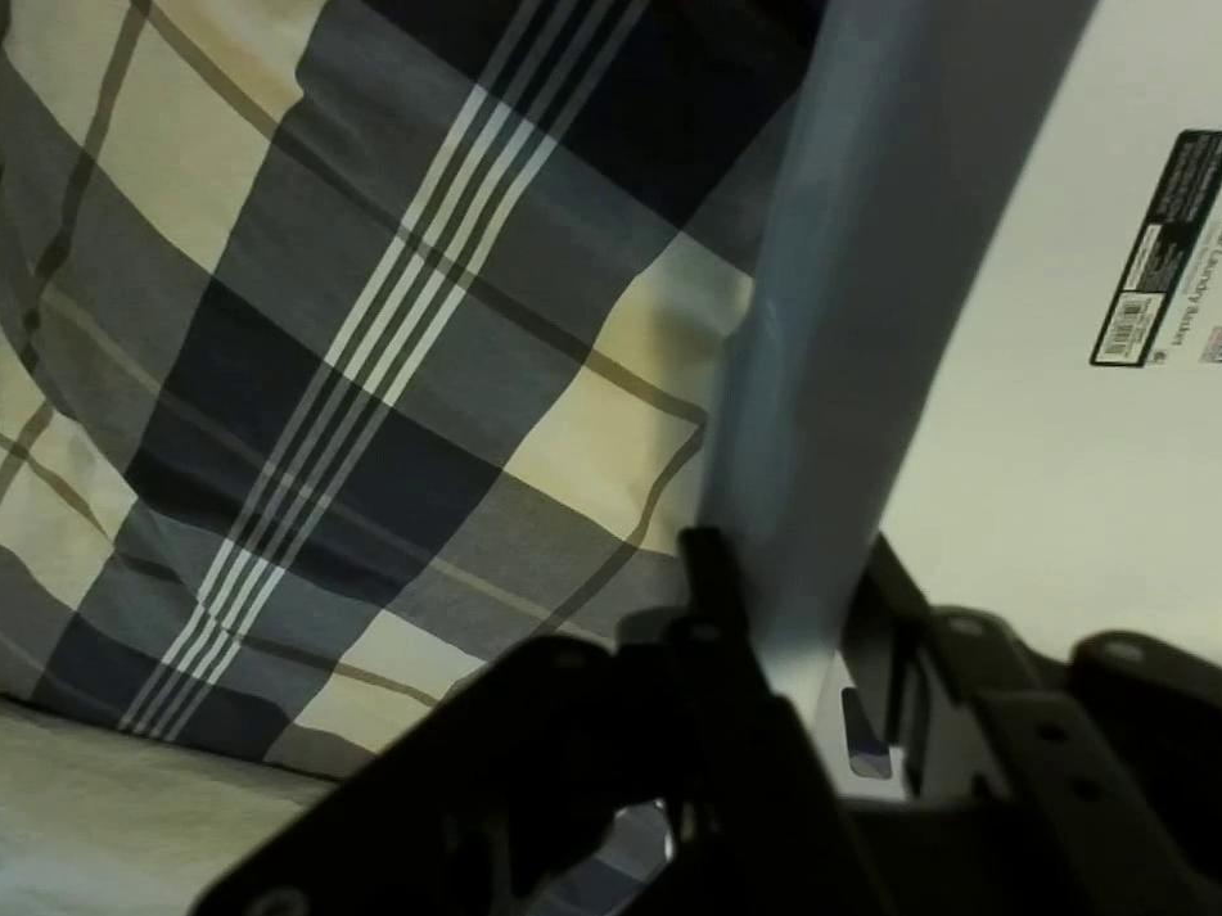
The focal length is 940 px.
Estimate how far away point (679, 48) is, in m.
0.340
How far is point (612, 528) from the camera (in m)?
0.480
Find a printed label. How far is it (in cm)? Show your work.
Position in the image: (1166, 249)
Edge pixels: (1111, 365), (1213, 131)
Size in the image = sqrt((1213 - 1111)**2 + (365 - 131)**2) = 255 px
True size ~ 10.0 cm
Distance = focal length * true size / size in the image = 940 * 10.0 / 255 = 36.9 cm
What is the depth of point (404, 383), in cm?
43.2
